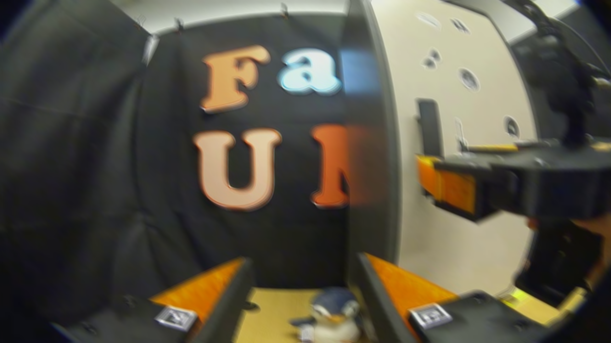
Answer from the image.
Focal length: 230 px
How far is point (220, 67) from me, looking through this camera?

Somewhere near 0.798 m.

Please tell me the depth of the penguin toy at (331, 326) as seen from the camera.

I'd say 0.394 m.

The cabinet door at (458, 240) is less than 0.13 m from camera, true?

no

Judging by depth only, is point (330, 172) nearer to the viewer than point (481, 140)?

no

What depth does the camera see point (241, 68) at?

That's 0.798 m.

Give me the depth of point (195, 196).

Depth: 0.776 m.

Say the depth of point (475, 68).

It's roughly 0.279 m from the lens.

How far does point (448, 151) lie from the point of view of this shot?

0.285 m from the camera.

